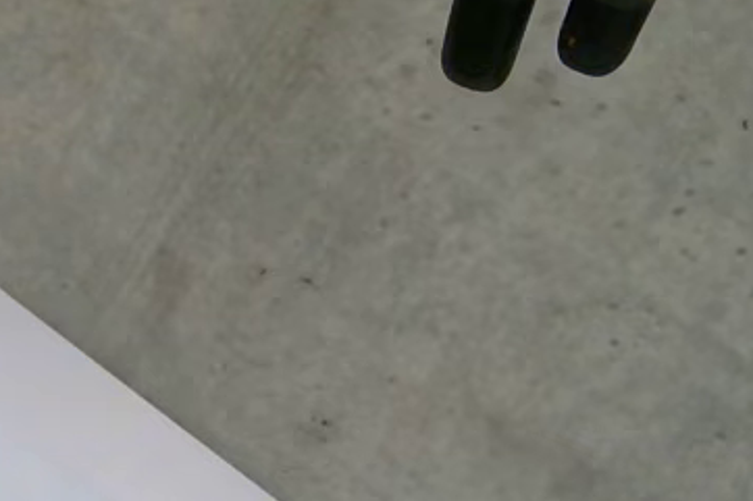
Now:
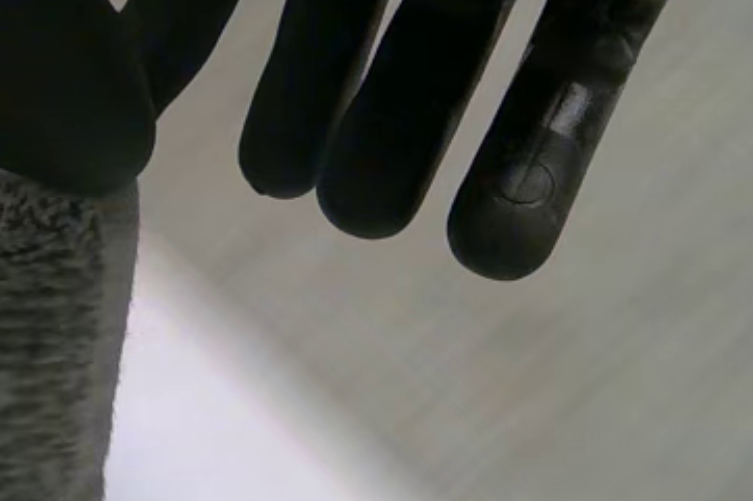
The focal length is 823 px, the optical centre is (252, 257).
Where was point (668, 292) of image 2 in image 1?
[736, 402]
